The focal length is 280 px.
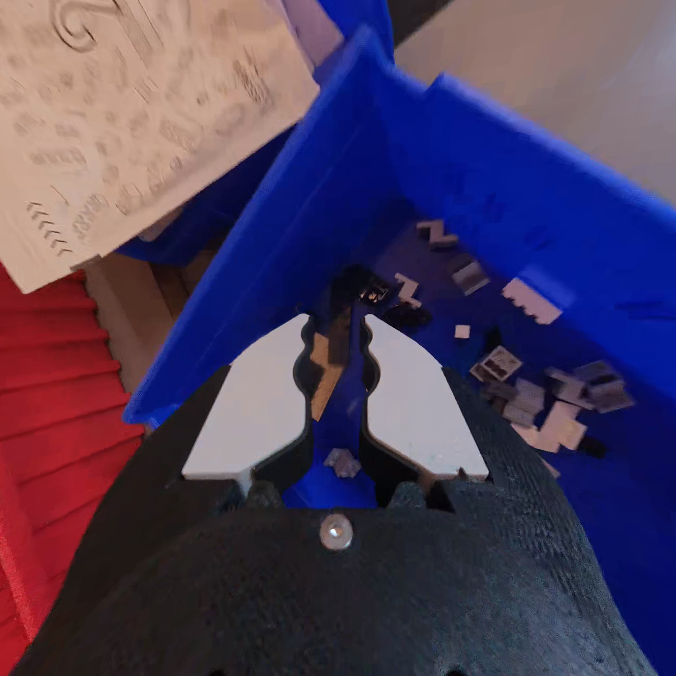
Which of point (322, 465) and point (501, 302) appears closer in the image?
point (501, 302)

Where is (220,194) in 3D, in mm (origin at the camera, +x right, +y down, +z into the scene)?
(-78, -94, 187)

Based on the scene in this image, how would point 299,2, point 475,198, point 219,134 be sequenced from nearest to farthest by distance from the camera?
point 475,198 → point 219,134 → point 299,2

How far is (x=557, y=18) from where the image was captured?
0.160 m

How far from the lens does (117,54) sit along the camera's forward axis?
161mm

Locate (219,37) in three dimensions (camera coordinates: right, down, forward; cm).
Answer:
(-6.3, -15.9, 15.0)

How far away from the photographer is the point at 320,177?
0.132 meters

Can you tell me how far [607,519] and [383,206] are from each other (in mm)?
236

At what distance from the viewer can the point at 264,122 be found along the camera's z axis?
15.6cm

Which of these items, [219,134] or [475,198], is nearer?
[475,198]

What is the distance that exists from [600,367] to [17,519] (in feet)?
1.158

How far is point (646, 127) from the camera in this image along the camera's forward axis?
151 millimetres

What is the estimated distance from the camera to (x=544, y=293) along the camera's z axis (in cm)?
15.8

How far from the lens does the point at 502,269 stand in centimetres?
17.1

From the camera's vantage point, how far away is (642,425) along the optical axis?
160 mm

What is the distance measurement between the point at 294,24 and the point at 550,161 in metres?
0.198

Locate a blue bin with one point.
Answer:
(292, 256)

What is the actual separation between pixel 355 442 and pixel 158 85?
25.7 cm
